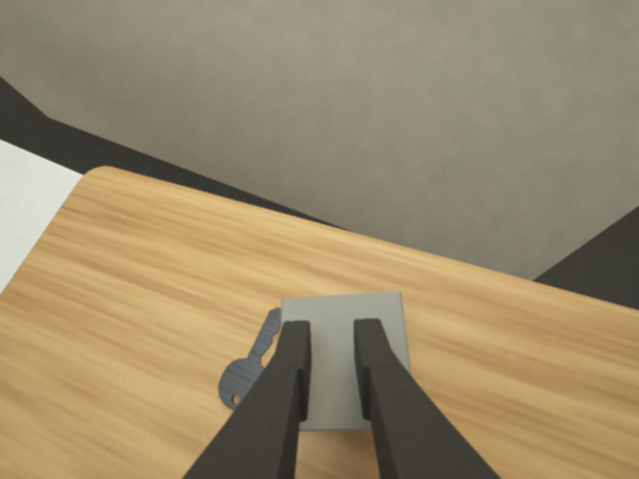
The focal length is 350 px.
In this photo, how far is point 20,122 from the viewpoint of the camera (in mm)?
1495

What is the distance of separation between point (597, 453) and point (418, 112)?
0.493 metres

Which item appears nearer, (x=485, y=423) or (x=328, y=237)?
(x=485, y=423)

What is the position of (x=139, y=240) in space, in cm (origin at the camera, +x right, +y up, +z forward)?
(-10.5, -0.1, 20.6)

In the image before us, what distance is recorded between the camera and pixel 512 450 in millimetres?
142

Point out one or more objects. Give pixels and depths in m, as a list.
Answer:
- block (337, 354): 0.123 m
- key (250, 365): 0.167 m

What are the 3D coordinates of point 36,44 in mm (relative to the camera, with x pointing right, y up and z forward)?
(-741, 511, 928)

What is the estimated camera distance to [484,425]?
14.7 centimetres

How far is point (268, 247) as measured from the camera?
0.193 meters

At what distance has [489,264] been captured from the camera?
2.879ft

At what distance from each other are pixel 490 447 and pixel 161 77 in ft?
2.933

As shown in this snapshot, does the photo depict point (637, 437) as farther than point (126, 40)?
No

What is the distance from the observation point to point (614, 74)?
14.73 inches

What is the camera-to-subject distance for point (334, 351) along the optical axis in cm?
12.4

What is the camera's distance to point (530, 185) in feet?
1.878

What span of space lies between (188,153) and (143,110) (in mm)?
178

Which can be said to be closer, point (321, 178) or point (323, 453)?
point (323, 453)

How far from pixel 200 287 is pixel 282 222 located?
0.056 meters
